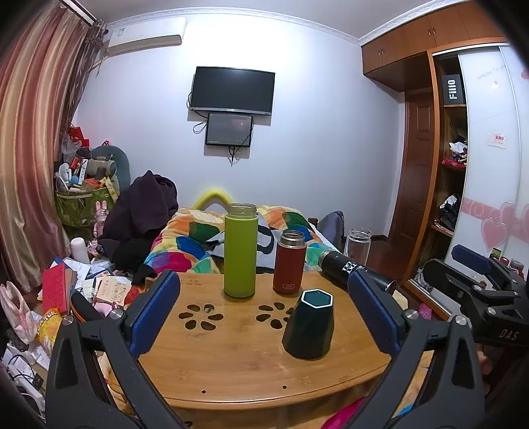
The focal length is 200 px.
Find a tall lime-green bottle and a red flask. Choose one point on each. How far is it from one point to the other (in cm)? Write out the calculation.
Tall lime-green bottle: at (240, 251), depth ≈ 36.0 cm
Red flask: at (289, 262), depth ≈ 38.6 cm
Gap in the image plane ≈ 9.6 cm
Depth gap = 38.6 - 36.0 = 2.6 cm
Total distance = √(gap in the image plane² + depth gap²) = √(9.6² + 2.6²) = 9.9 cm
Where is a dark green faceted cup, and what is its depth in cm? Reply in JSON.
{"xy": [309, 325], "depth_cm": 22.6}
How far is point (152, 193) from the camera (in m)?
0.92
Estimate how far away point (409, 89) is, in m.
1.70
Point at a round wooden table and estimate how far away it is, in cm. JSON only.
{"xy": [231, 356], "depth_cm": 22.9}
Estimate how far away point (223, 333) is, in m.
0.28
